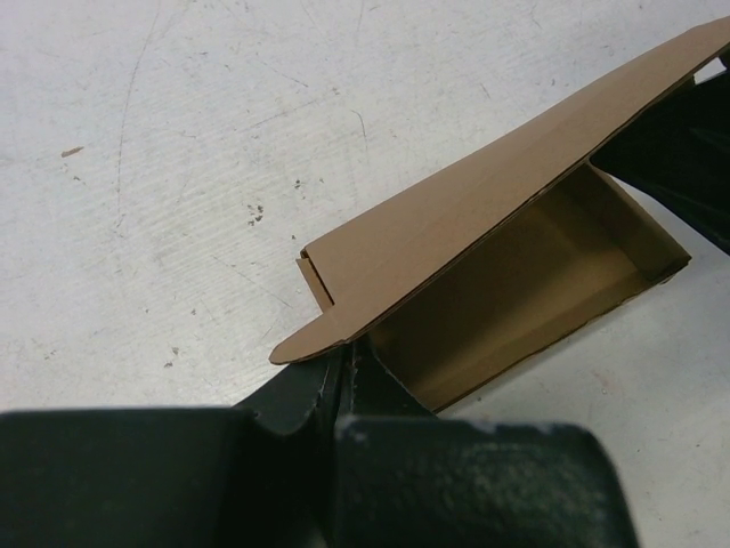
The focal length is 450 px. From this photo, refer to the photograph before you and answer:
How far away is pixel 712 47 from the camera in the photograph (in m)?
0.11

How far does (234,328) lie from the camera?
0.684 ft

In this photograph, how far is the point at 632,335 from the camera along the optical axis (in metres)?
0.20

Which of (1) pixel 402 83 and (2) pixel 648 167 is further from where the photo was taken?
(1) pixel 402 83

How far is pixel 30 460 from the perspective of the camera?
3.1cm

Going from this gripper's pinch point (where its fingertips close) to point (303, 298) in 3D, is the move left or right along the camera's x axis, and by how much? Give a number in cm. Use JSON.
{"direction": "left", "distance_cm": 2.2}

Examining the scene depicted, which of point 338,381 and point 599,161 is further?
point 599,161

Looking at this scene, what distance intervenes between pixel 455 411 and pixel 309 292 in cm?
8.4

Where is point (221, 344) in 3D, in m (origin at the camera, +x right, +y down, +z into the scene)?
(-0.065, 0.030, 0.207)

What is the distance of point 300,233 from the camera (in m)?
0.22

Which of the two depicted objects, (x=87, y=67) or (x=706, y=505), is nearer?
(x=706, y=505)

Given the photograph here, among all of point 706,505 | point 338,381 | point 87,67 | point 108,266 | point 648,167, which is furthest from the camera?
point 87,67

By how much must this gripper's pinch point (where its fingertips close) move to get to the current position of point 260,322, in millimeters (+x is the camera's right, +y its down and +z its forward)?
(-42, 3, 59)

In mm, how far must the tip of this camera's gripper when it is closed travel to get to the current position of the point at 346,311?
30

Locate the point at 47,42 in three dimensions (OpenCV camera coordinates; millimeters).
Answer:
(-185, -139, 260)

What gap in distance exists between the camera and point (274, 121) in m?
0.24

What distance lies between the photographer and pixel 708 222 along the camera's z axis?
130 millimetres

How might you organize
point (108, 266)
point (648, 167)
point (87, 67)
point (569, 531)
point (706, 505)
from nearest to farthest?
point (569, 531) → point (648, 167) → point (706, 505) → point (108, 266) → point (87, 67)

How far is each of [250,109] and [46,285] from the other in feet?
0.45

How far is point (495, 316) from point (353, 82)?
5.68 inches

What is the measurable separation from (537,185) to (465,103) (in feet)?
0.45

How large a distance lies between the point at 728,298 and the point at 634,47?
0.456 ft

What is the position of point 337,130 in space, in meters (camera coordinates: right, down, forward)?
(-0.013, -0.077, 0.233)

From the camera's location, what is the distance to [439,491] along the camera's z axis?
1.18 inches

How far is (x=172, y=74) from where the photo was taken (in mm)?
249

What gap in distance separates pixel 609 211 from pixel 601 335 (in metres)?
0.05

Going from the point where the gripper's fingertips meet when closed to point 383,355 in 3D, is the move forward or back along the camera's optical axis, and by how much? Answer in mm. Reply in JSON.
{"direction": "forward", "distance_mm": 48}
